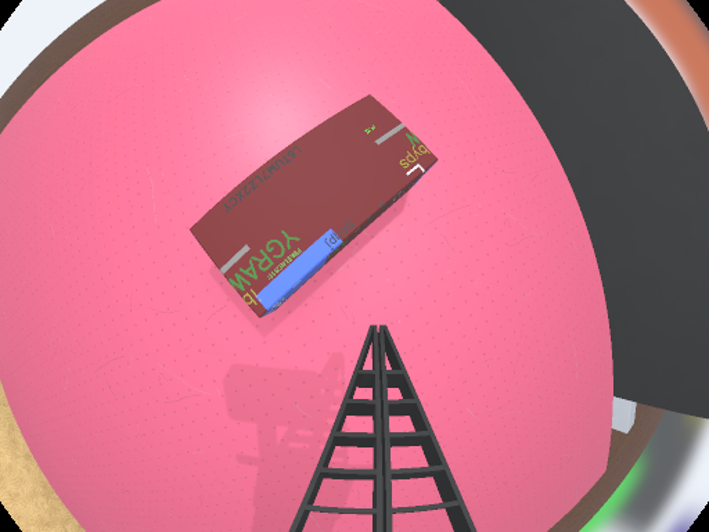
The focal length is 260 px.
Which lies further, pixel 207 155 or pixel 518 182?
pixel 518 182

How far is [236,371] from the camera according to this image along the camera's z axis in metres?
0.17

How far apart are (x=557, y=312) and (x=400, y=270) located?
0.607ft

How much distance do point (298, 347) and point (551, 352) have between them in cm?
25.1

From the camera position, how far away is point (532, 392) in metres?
0.21

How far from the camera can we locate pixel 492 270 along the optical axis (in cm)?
20.8

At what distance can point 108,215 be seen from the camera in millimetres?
162

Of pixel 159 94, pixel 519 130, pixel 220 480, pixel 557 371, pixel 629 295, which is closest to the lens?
pixel 220 480

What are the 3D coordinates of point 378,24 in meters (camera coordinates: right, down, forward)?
(0.029, -0.289, 0.222)

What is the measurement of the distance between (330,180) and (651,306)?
61.5 cm

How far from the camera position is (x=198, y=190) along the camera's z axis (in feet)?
0.58

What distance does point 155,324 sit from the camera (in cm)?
16.3

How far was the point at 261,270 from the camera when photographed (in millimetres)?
127

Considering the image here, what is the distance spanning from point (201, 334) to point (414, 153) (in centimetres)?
19.2

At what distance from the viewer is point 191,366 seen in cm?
16.5

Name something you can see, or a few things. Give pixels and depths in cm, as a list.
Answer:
- box (310, 202): 13.4 cm

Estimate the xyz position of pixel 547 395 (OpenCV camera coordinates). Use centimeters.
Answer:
(20.9, 14.0, 20.9)
